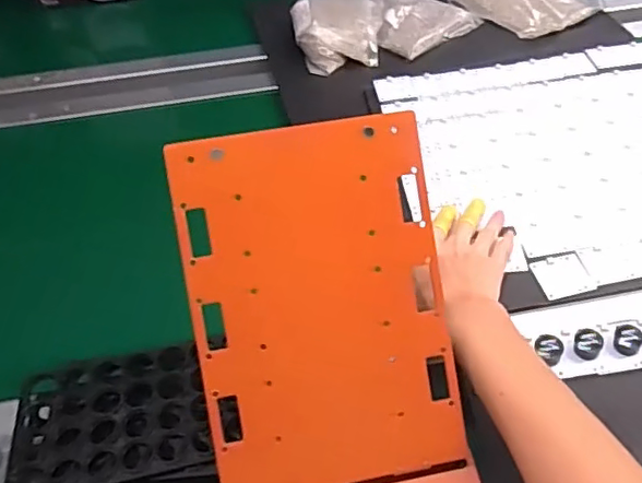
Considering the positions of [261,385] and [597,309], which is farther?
[597,309]

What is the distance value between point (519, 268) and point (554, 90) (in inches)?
11.19

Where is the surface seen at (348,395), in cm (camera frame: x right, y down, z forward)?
(2.0, 9.9, 41.8)

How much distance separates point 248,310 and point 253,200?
7.0cm

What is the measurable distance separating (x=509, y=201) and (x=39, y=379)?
44.4 centimetres

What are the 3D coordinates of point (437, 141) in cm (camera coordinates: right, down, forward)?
(13.3, -11.3, 69.4)

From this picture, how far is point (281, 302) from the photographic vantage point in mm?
413

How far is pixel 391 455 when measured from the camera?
422 mm

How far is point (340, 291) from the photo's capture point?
1.356 feet

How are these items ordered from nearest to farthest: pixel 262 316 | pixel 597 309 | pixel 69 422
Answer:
pixel 262 316, pixel 69 422, pixel 597 309

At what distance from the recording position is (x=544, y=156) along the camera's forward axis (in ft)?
2.20

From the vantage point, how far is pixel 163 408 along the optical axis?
47.9 centimetres

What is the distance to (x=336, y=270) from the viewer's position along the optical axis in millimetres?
413

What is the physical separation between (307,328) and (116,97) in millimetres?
566

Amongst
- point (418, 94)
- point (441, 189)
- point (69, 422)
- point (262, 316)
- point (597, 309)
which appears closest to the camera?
point (262, 316)

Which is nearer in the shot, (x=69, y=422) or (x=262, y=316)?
(x=262, y=316)

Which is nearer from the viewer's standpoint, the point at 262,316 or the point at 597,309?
the point at 262,316

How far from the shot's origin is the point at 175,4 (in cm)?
108.3

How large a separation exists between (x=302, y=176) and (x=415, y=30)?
52.3cm

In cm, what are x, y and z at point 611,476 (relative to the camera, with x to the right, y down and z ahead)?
(15.6, 12.4, 32.9)

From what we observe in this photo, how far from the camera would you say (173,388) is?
1.626ft

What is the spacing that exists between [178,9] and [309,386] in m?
0.86

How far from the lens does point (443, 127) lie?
712mm
